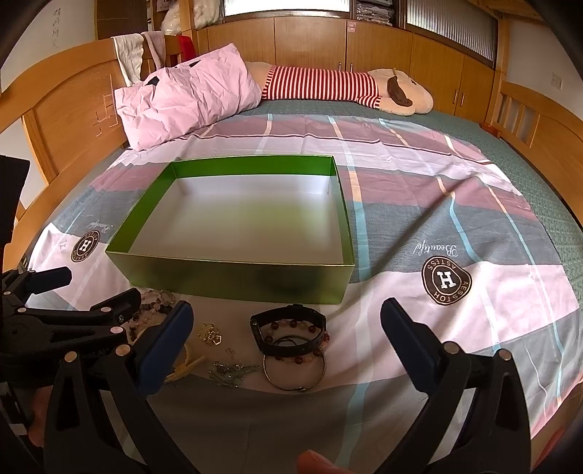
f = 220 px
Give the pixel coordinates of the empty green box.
column 233, row 283

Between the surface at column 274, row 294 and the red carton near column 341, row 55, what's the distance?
I don't see a red carton.

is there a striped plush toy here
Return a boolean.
true

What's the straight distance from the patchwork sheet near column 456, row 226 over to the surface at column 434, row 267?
0.124 m

